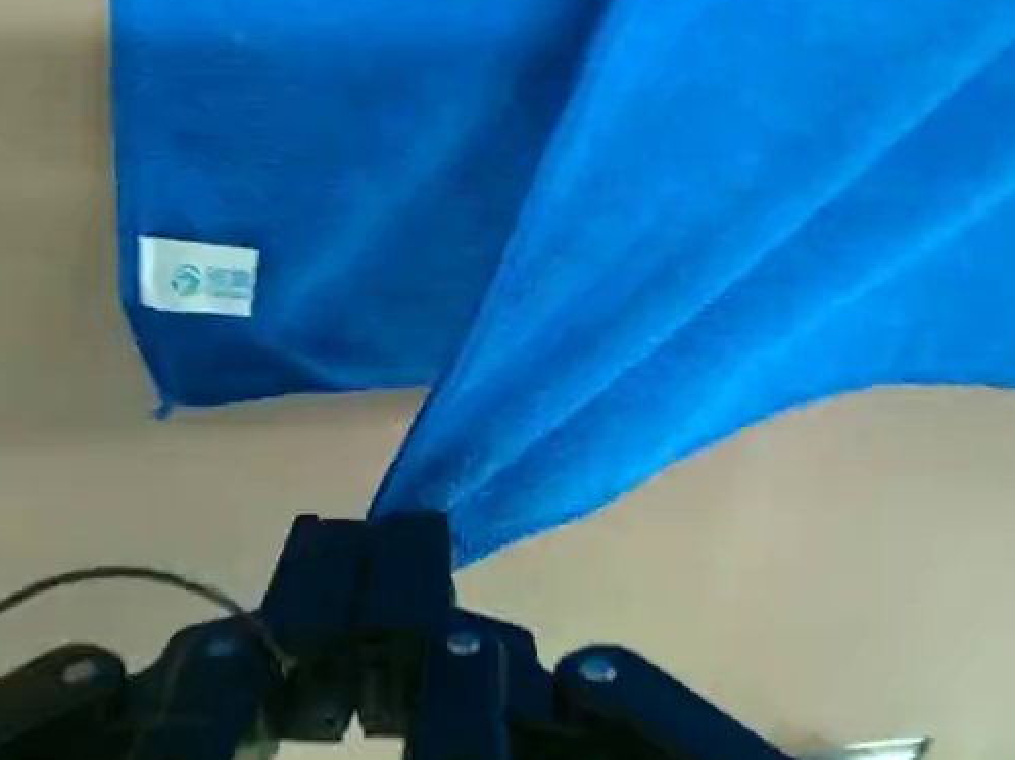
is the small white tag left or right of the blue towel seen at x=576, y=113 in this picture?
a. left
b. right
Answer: a
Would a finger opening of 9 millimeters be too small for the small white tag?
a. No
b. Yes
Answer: b
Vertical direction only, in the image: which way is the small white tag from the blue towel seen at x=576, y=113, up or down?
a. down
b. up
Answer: a
